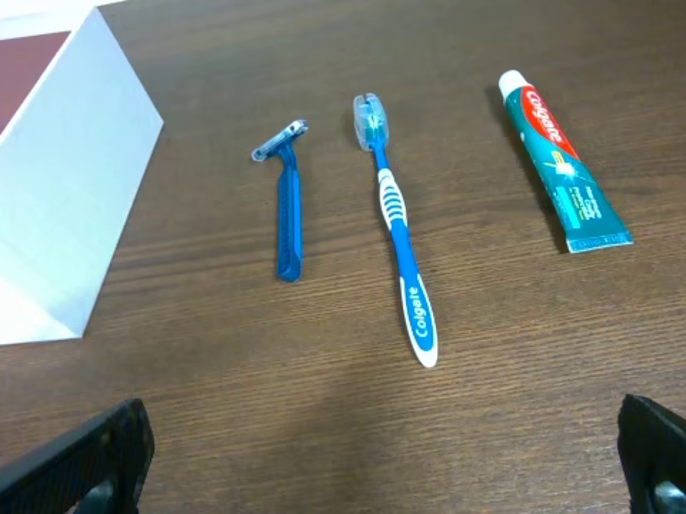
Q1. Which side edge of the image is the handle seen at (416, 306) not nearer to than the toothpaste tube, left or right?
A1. right

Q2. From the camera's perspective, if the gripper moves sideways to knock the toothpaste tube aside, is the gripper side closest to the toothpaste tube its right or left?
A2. right

